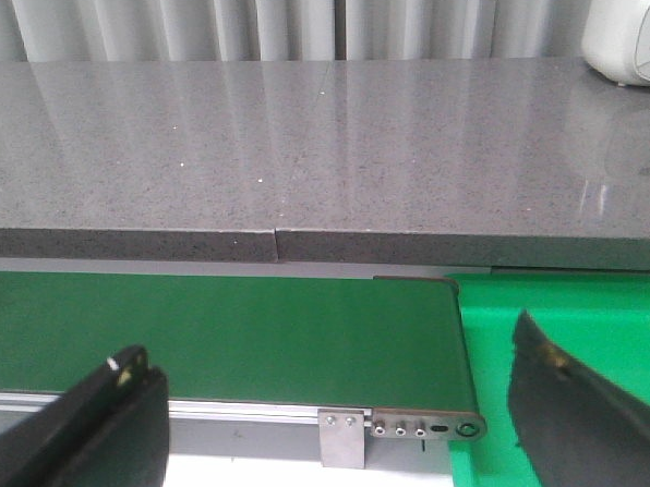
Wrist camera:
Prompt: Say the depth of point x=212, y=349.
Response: 44.9cm.

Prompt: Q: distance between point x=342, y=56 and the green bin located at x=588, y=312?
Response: 75.7cm.

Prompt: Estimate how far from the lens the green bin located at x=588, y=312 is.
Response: 56.2cm.

